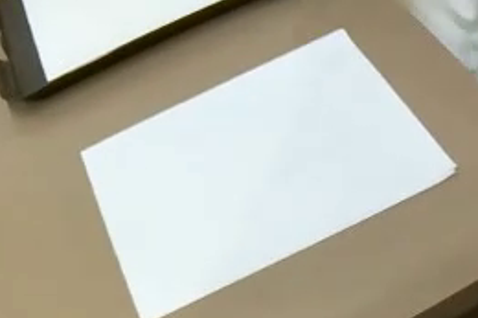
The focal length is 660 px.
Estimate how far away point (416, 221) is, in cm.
54.5
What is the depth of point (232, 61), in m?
0.67
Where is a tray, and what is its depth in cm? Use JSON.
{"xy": [4, 37], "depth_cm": 74.4}
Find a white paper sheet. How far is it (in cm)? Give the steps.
Position in the image: (295, 151)
Opposite edges: (111, 238), (400, 101)
Size in pixels = √((400 - 111)² + (238 - 101)²) = 320 px
Physical size ≈ 29.5 cm
Depth = focal length × physical size / size in pixels = 660 × 29.5 / 320 = 60.8 cm
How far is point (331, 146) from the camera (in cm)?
59.5
